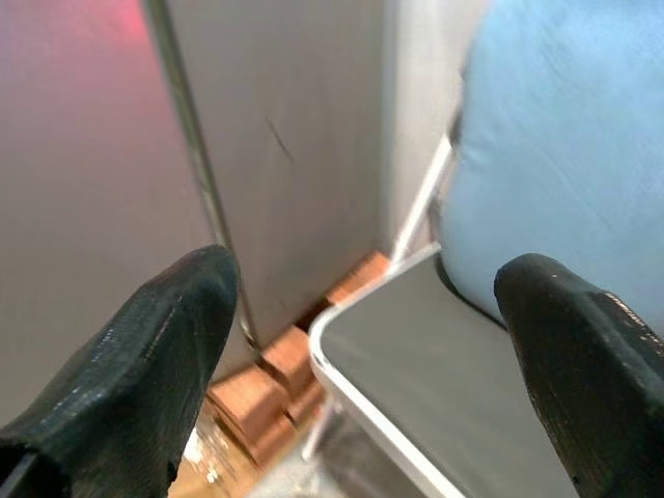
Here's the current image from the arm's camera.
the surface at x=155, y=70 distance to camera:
0.476 metres
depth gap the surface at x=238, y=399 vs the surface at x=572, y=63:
0.337 metres
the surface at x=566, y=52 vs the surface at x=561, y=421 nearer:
The surface at x=561, y=421
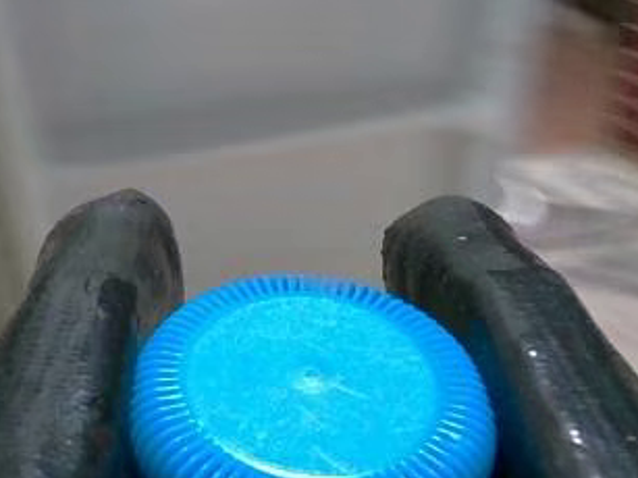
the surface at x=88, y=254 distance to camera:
0.077 metres
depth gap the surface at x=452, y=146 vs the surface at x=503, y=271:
0.583 metres
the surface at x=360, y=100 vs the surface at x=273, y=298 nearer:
The surface at x=273, y=298
